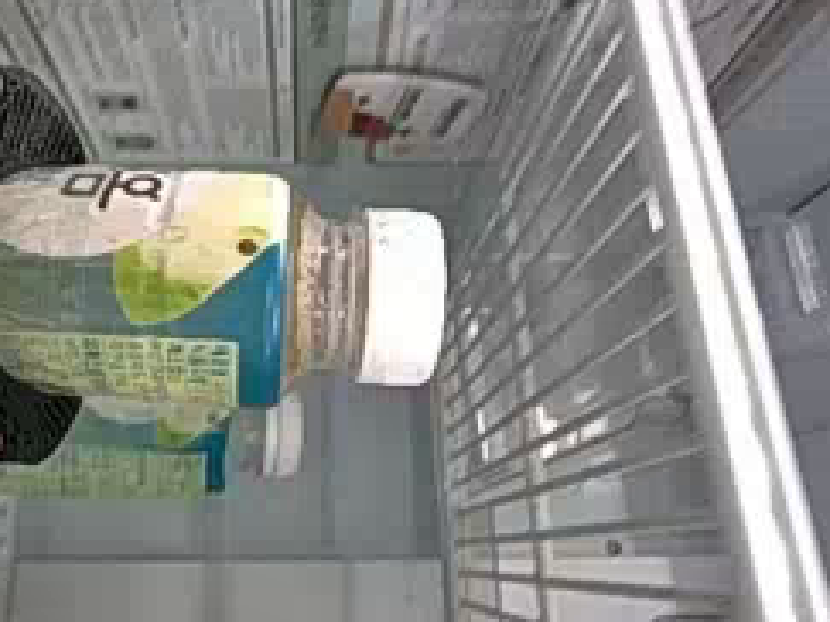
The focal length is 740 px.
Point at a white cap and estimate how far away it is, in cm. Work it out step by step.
Position in the image: (404, 234)
Endpoints: (400, 385), (408, 214)
Apparent size = √((408 − 400)² + (385 − 214)²) = 171 px
Actual size ≈ 3.8 cm
Depth = focal length × actual size ÷ apparent size = 740 × 3.8 ÷ 171 = 16.4 cm
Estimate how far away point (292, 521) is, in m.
0.475
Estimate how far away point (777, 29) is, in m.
0.288
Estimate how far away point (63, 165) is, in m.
0.177
